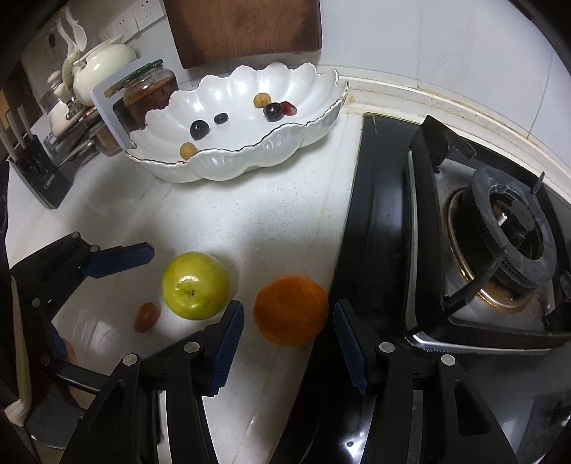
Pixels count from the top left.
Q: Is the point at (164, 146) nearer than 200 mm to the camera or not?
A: nope
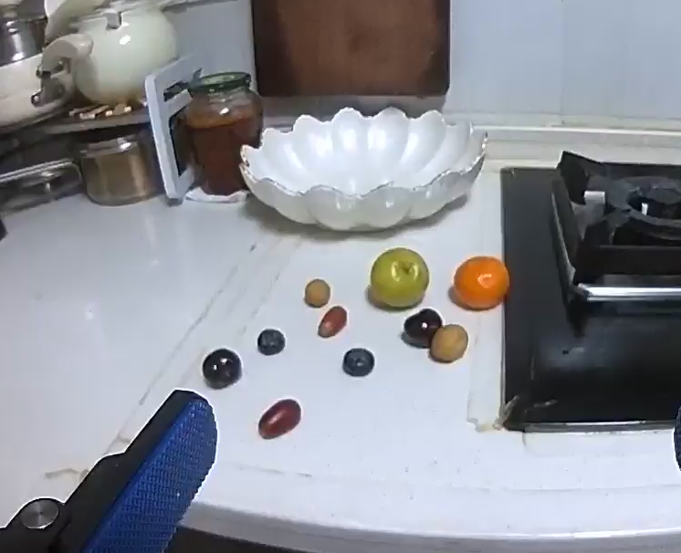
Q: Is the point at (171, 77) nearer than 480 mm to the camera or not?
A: nope
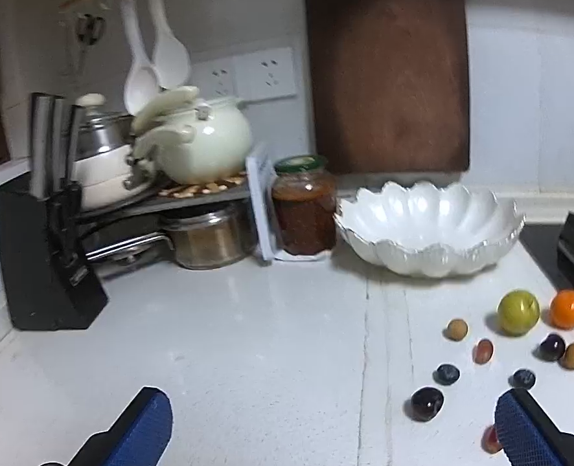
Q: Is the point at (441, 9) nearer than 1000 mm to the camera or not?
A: yep
